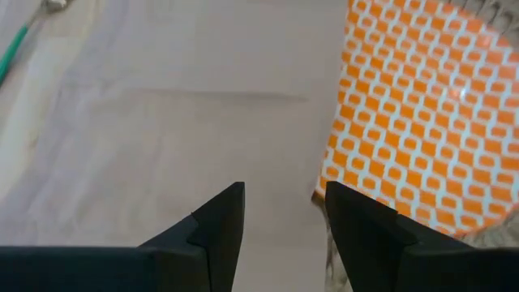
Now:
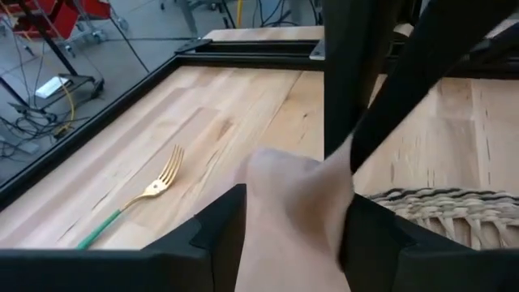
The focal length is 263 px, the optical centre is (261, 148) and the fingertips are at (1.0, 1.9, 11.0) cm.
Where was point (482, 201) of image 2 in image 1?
out of view
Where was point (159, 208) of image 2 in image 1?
[74, 18]
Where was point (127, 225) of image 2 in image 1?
[45, 40]
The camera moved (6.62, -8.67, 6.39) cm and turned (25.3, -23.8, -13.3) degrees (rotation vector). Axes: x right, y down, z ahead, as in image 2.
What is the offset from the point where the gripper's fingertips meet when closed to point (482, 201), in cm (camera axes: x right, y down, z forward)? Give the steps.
Match in image 1: out of view, so can't triangulate
Depth by eye ≈ 21.2 cm
Right of the camera ≈ 18.0 cm
Down from the camera ≈ 4.3 cm
From the fingertips = (right, down, depth) - fingertips = (18.0, 4.3, 21.2) - (1.0, 1.9, 11.0) = (17.0, 2.4, 10.2) cm
Between the fingers? no
